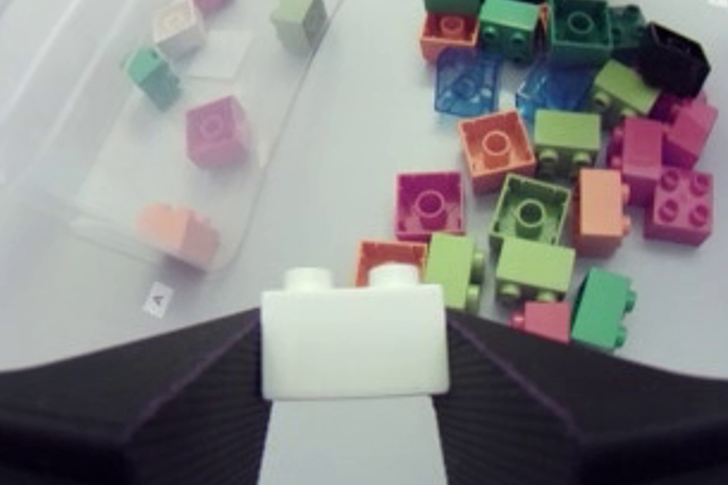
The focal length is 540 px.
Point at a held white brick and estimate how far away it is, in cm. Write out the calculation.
Location: (354, 333)
Edges: (353, 287), (353, 397)
Span in the image = 397 - 287 = 110 px
Real span ~ 2.0 cm
Depth = focal length * real span / span in the image = 540 * 2.0 / 110 = 9.8 cm
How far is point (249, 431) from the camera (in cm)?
8.0
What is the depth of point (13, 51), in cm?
27.0
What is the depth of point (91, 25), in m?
0.136
